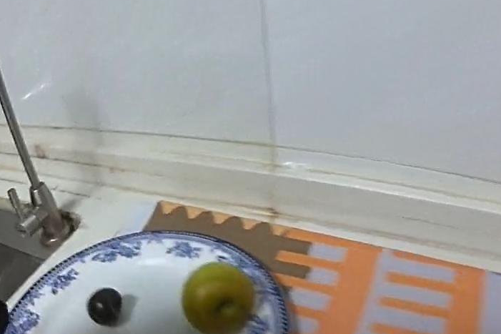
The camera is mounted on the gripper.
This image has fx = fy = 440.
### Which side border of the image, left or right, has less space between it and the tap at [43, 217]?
left

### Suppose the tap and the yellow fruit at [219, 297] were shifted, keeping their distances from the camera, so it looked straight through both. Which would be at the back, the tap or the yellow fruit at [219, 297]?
the tap

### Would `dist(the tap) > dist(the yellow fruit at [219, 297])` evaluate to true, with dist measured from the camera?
yes

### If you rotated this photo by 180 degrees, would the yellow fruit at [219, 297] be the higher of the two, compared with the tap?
yes

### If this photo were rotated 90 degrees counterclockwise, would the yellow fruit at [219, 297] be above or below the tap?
above

